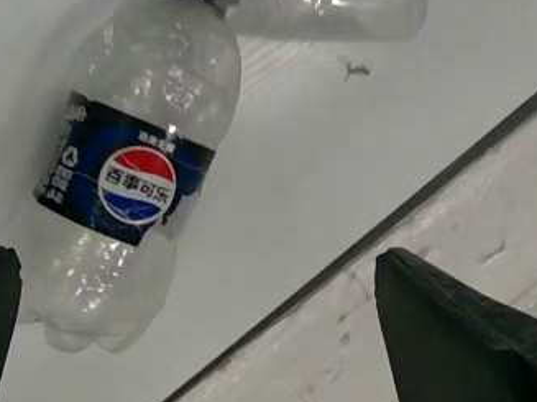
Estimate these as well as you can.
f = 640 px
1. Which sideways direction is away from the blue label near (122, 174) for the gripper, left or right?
right
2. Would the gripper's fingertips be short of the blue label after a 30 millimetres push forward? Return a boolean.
true
